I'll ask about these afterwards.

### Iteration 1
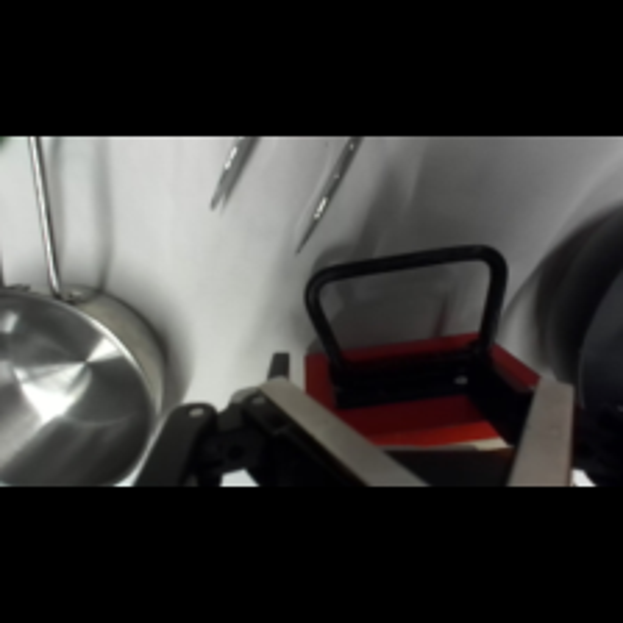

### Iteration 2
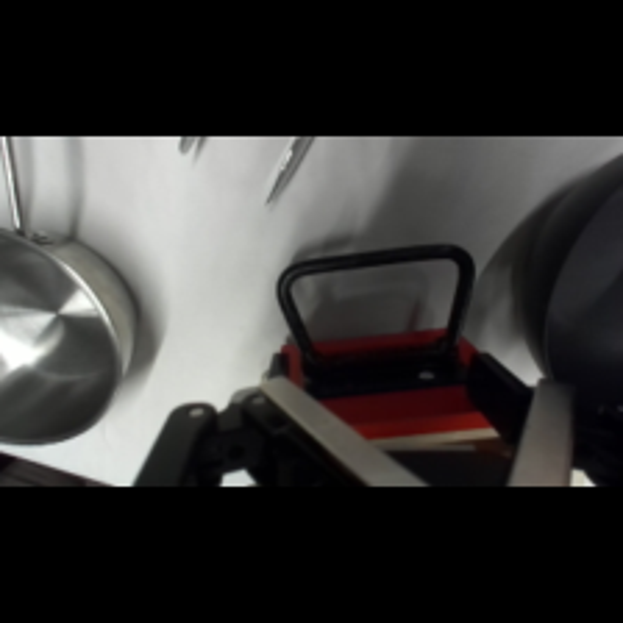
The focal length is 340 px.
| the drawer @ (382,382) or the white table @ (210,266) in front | The drawer. |
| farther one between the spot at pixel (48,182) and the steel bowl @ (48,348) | The steel bowl @ (48,348). |
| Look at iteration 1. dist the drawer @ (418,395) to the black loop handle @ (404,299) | 7.3 centimeters. |
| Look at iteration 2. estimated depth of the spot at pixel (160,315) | 22.5 centimeters. |
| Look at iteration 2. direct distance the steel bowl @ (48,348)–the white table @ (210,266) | 12.9 centimeters. |
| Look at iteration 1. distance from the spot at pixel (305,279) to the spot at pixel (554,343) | 15.4 centimeters. |
